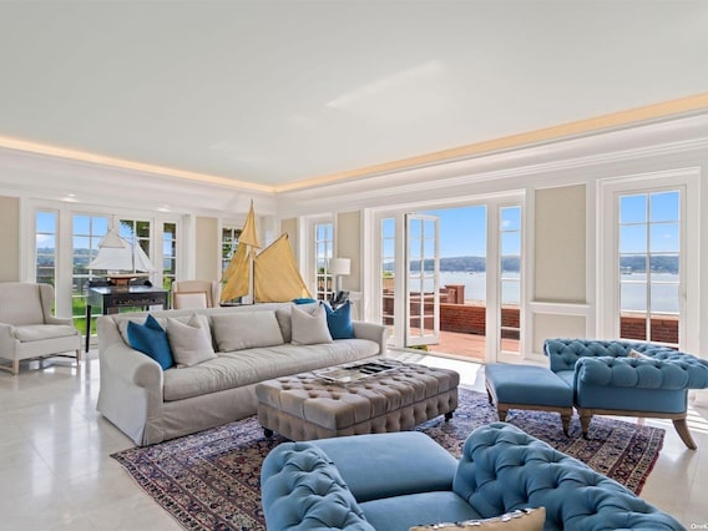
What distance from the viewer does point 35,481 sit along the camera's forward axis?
2.22 meters

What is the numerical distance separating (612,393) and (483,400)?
1128 millimetres

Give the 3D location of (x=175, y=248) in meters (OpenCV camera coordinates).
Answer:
(-2.79, -0.26, 6.60)

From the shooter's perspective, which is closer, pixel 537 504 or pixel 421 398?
pixel 537 504

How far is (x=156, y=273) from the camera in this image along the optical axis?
6.29 meters

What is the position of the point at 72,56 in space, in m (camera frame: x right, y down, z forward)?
(-1.77, -1.31, 2.63)

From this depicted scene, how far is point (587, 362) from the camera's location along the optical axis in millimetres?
2914

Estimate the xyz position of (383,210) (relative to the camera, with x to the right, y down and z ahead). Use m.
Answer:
(0.41, -0.80, 6.23)

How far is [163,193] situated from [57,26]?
386 centimetres

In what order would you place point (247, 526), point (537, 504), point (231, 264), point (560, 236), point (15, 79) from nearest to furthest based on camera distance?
point (537, 504)
point (247, 526)
point (15, 79)
point (560, 236)
point (231, 264)

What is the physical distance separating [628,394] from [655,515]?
2.19 meters

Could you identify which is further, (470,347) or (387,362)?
(470,347)

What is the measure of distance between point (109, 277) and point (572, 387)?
5.33 meters

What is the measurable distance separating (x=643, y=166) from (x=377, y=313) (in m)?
3.62

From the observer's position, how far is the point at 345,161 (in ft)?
17.7

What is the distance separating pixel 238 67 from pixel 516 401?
2.95 m

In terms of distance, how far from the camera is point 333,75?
2944 mm

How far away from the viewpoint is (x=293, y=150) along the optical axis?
4815 mm

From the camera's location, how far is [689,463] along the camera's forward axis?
8.77 feet

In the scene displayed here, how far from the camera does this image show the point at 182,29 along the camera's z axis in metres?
2.37

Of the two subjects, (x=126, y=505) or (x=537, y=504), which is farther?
(x=126, y=505)

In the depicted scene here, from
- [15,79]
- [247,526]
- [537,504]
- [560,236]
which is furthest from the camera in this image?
[560,236]

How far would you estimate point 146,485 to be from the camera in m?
2.21
